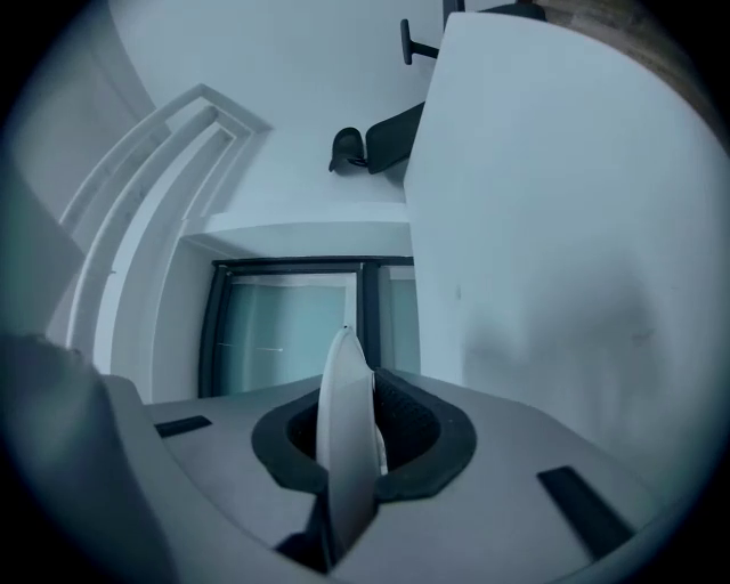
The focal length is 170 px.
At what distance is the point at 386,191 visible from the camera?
0.705 metres

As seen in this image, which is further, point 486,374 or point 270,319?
point 270,319

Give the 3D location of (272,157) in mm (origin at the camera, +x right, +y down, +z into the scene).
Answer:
(-545, -760, 782)

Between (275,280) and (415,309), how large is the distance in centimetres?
75.8

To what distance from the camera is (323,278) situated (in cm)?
87.6

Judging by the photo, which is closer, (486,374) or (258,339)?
(486,374)

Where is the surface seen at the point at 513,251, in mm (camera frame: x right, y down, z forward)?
(175, -45, 166)

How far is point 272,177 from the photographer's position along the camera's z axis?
72.7 cm

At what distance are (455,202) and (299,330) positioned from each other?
2.649 ft

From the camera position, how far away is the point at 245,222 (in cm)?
57.6

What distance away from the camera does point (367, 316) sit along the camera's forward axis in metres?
0.779

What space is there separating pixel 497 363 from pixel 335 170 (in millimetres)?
932

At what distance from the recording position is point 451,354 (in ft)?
1.012

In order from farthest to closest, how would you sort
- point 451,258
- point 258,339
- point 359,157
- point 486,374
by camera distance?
point 258,339 → point 359,157 → point 451,258 → point 486,374

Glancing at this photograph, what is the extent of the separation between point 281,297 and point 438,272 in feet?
2.547

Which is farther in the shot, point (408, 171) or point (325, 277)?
point (325, 277)

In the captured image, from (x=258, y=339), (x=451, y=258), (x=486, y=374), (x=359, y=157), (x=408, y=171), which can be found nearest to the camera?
(x=486, y=374)

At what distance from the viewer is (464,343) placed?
10.47 inches

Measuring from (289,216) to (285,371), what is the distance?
2.270 feet

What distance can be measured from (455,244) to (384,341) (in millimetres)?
612

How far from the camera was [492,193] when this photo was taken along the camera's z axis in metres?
0.190

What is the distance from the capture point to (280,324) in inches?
31.75

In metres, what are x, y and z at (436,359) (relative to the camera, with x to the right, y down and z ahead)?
(0.165, 0.168, 0.374)
